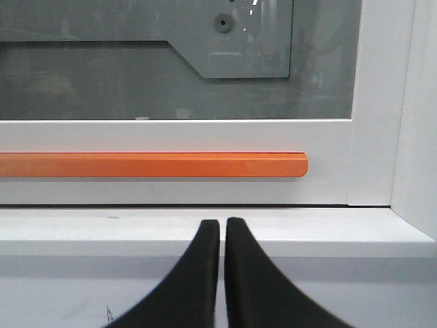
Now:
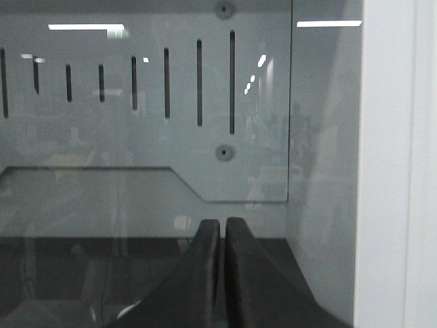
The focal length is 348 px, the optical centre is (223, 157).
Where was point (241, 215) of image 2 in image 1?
[240, 96]
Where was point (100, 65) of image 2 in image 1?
out of view
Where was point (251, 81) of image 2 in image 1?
out of view
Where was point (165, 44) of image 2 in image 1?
out of view
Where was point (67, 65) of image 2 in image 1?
out of view
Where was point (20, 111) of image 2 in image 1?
out of view
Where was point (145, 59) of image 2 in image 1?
out of view
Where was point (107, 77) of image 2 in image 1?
out of view
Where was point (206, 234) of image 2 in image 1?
on the gripper
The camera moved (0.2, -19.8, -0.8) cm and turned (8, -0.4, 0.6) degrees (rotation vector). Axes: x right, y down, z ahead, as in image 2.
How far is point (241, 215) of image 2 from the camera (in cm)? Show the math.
Match in image 1: (240, 96)
Lens distortion: small
Without the rotation = (240, 96) rotated by (-8, 0.4, -0.6) degrees = (242, 145)
Parallax in y = 145 − 215 = -70 px
Pixels from centre = 145 − 157 = -12 px
Depth = (focal length × move down − pixels from centre × move ahead) / parallax = (348 × (-19.8) − (-12) × (-0.8)) / (-70) = (-6890.4 − 9.6) / (-70) = -6900 / (-70) = 98.6 cm
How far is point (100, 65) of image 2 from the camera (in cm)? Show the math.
Match in image 1: out of view, so can't triangulate
Estimated depth ≈ 103.5 cm
